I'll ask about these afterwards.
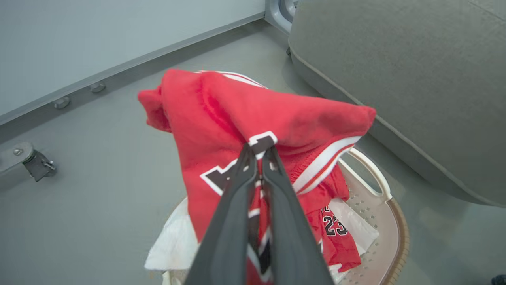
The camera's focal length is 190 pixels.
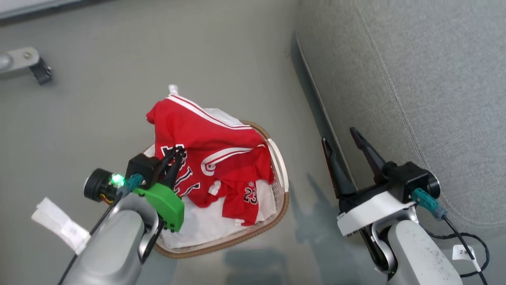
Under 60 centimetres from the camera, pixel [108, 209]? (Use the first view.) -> yes
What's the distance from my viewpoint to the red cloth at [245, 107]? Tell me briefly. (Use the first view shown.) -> About 10.5 centimetres.
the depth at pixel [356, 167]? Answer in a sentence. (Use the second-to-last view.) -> It's 45.6 centimetres away.
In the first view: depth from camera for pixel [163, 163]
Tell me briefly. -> 42.9 centimetres, roughly.
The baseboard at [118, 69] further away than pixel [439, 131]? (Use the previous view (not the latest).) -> yes
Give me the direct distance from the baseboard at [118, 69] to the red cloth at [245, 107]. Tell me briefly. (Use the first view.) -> Roughly 52.4 centimetres.
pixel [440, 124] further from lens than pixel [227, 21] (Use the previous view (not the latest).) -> no
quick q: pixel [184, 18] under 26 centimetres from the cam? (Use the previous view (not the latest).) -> no
